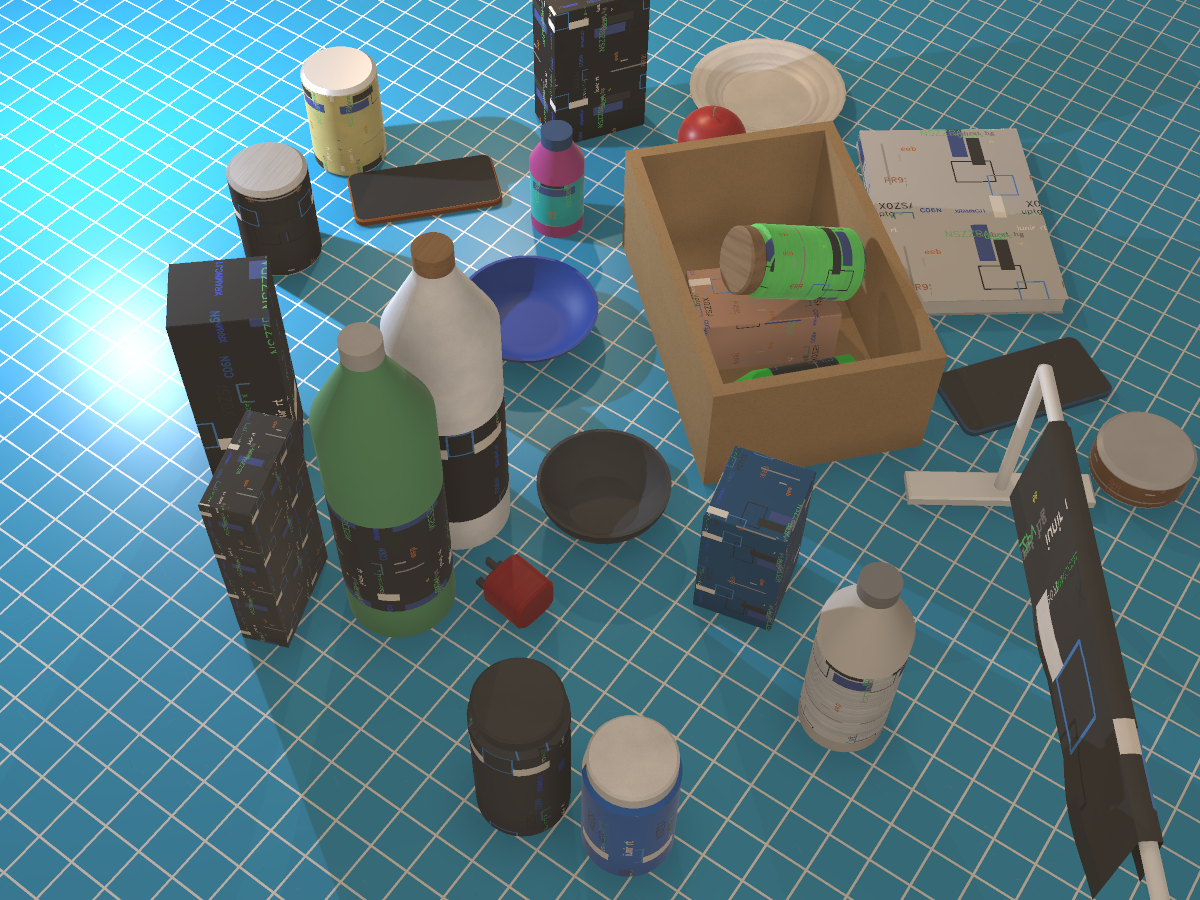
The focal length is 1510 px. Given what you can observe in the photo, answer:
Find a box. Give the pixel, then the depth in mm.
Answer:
[230, 347], 1177 mm

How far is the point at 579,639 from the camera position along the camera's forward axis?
1215 mm

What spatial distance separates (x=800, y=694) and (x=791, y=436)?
0.225 metres

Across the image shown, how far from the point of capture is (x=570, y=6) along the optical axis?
144.7 centimetres

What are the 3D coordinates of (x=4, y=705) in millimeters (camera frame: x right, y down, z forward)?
(-462, 198, 1172)

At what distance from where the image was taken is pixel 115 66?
1.639 meters

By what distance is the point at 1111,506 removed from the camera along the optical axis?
1.303 meters

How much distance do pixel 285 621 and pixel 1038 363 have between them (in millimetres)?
713

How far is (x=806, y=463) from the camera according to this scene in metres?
1.321

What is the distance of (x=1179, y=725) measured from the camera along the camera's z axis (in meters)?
1.176

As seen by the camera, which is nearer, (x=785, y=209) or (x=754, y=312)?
(x=754, y=312)

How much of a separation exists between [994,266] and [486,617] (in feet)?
1.985

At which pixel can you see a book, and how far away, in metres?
[963, 219], 1.486 metres

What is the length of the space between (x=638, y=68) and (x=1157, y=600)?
2.361 feet

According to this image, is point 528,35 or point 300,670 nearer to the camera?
point 300,670

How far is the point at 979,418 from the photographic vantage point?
134.9 centimetres

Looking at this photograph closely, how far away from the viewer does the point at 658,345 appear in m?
1.397

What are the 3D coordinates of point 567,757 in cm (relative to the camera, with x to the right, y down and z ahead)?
(-2.3, 21.5, 105.6)

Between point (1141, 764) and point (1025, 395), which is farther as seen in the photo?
point (1025, 395)
